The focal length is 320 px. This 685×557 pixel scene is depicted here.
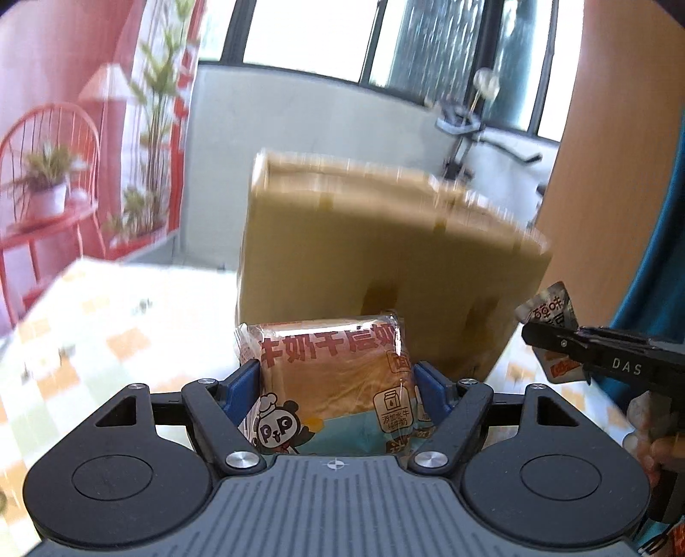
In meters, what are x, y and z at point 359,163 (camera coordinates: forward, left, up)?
(1.662, -0.118, 0.698)

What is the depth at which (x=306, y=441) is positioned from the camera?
0.12m

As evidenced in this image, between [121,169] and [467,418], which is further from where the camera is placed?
[121,169]

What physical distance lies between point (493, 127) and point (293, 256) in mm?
1874

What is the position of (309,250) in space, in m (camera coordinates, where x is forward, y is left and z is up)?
(0.221, 0.020, 0.028)

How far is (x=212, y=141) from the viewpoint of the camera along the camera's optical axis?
4.594ft

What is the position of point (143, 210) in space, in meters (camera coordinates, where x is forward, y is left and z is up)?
(1.069, 0.775, 0.314)

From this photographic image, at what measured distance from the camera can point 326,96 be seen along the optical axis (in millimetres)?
1431

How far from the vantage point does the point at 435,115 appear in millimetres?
1597

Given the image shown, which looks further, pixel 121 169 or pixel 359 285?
pixel 121 169

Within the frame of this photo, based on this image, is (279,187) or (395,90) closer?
(279,187)

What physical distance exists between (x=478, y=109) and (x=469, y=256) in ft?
6.41

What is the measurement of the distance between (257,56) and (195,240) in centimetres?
108.2

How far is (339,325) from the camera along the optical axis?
0.15m

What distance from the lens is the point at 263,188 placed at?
197mm

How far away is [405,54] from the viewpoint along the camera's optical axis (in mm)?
1513

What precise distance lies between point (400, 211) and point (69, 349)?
15.60 inches

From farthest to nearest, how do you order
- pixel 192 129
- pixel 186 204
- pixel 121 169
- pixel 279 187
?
pixel 186 204
pixel 192 129
pixel 121 169
pixel 279 187

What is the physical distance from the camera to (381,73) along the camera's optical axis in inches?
61.14

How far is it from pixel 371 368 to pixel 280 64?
1.81 m

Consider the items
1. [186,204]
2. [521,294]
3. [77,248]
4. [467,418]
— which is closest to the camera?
[467,418]

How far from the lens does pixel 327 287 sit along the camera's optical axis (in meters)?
0.24

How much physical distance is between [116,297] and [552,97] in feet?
6.30
